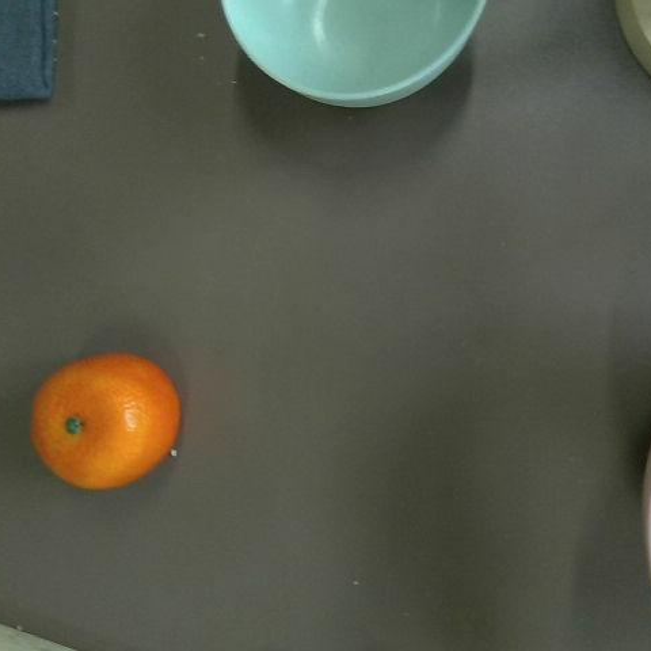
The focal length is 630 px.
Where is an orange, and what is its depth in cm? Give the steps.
Pixel: (107, 412)
Edge pixels: (105, 354), (105, 487)
Size in pixels = 487 - 354 = 133 px
Real size: about 7.0 cm
Depth = focal length * real size / size in pixels = 630 * 7.0 / 133 = 33.2 cm
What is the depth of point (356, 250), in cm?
35.6
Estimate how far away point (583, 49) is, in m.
0.340
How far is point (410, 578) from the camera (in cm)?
34.6
